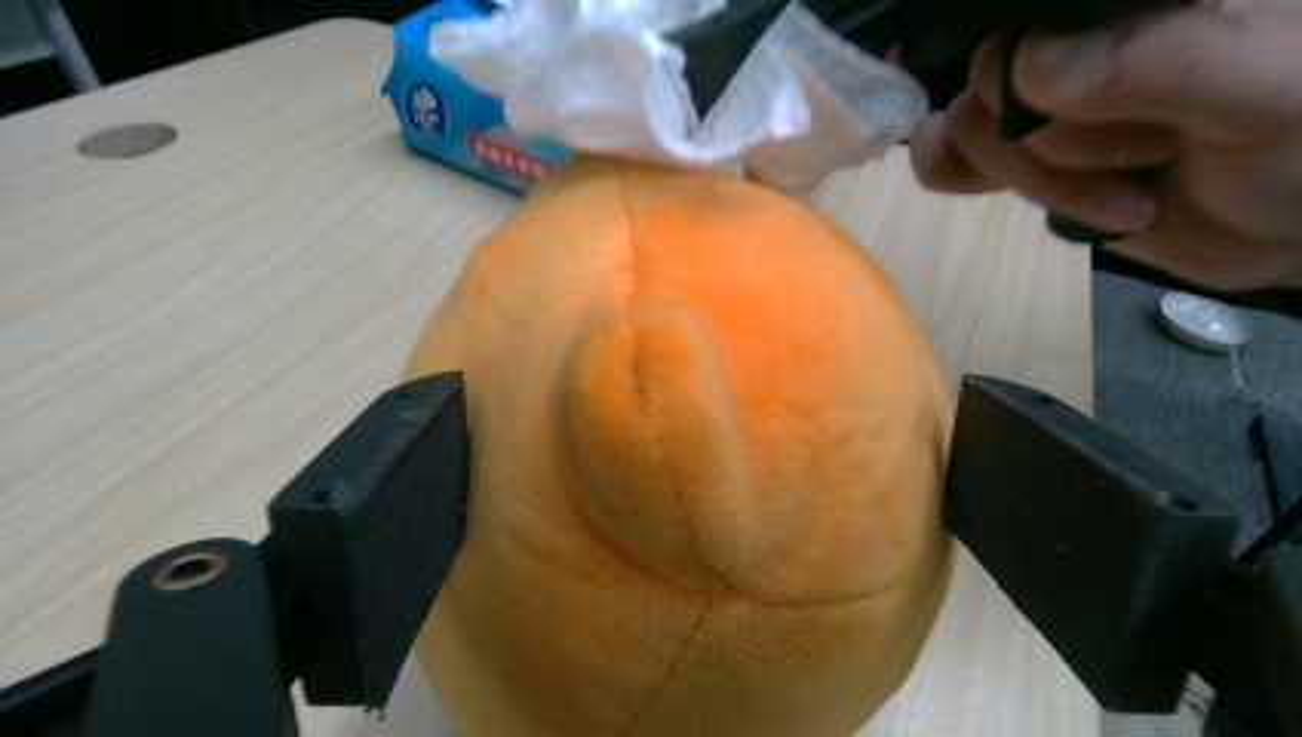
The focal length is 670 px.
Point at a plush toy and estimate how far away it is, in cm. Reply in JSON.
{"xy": [692, 591], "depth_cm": 7.9}
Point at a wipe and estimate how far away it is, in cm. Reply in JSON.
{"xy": [575, 59], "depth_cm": 10.6}
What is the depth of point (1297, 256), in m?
0.17
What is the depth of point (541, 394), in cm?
8.5
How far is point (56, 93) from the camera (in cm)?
157.8
